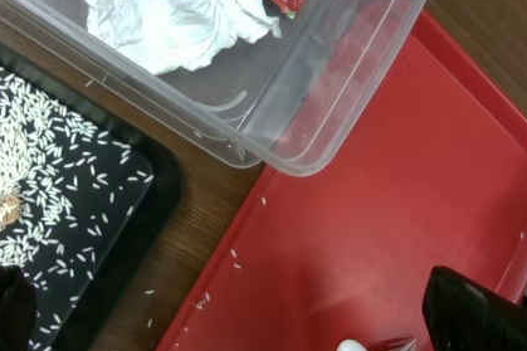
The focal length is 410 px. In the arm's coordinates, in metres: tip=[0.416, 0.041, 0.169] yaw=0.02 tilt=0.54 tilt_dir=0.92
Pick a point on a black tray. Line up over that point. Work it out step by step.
Black tray: pixel (141, 209)
Spot straight below the gripper: (131, 184)
Gap right in the picture: about 0.007 m
Gap up in the picture: about -0.017 m
Picture right, in the arm's axes = (cos(yaw), sin(yaw)) = (cos(0.02), sin(0.02)) = (1.000, 0.020)
Picture up, in the arm's axes = (-sin(yaw), cos(yaw)) = (-0.020, 1.000)
Move = gap right * picture right + gap up * picture up = 0.007 * (1.000, 0.020) + (-0.017) * (-0.020, 1.000) = (0.007, -0.017) m
Goal = tip + move = (0.416, 0.041) + (0.007, -0.017) = (0.423, 0.024) m
Distance to move = sqrt(0.007^2 + (-0.017)^2) = 0.018 m
Lined up to begin with (within 0.02 m)? 0.018 < 0.02, so yes
